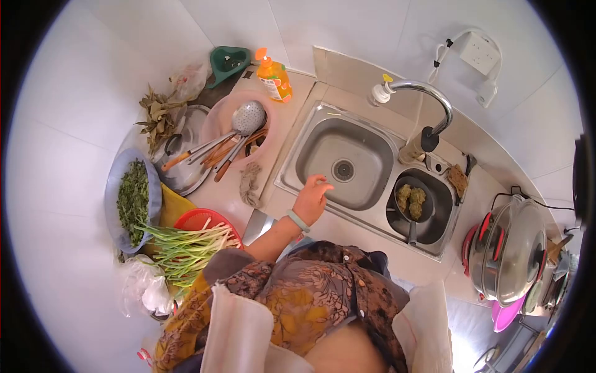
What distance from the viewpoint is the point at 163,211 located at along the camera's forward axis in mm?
691

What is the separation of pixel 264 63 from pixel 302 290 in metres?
0.600

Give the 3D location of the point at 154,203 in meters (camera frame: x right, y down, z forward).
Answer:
(-0.555, 0.083, 0.593)

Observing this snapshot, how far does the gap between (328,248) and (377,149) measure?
0.533m

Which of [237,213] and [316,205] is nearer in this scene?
[316,205]

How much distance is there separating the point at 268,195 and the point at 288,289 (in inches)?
18.79

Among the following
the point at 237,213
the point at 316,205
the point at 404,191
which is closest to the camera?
the point at 316,205

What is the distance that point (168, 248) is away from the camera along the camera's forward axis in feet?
1.910

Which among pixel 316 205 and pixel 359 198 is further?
pixel 359 198

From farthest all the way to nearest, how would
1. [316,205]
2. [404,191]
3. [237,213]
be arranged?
[237,213]
[404,191]
[316,205]

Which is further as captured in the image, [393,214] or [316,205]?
[393,214]

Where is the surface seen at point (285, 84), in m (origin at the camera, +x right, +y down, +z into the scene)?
(-0.039, -0.342, 0.604)

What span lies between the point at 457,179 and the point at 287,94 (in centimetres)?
73.0

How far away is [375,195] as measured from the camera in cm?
74.3

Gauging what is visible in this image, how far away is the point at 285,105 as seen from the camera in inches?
29.22

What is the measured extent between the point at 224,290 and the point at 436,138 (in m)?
0.570

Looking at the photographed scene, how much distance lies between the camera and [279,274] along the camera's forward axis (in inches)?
10.27

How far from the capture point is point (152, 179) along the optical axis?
606mm

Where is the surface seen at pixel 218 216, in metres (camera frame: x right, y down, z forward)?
(-0.291, 0.130, 0.666)

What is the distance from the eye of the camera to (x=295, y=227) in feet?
1.421

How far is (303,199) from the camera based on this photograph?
0.443 m

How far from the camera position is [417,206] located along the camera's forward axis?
2.065ft

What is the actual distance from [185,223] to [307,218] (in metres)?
0.522
